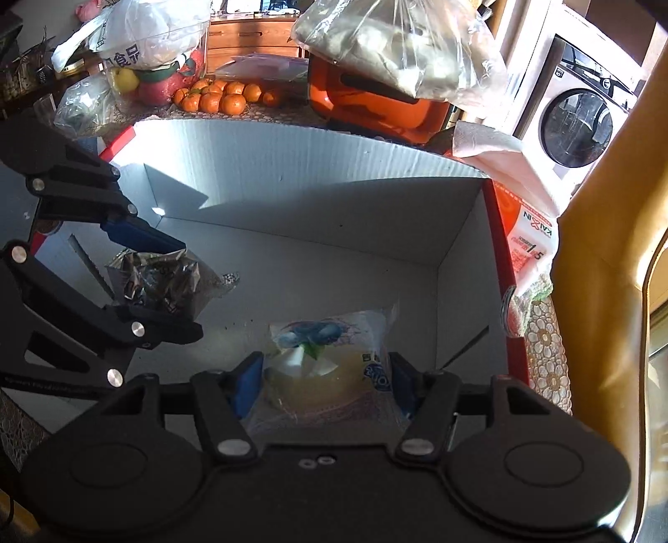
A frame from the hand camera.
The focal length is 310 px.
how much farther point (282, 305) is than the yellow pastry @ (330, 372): 11.1 cm
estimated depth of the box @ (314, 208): 24.1 cm
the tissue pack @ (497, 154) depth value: 22.3 cm
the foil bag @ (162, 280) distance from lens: 14.4 cm
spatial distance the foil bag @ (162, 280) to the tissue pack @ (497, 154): 26.8 cm
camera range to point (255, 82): 41.1 cm
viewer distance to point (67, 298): 8.5 cm
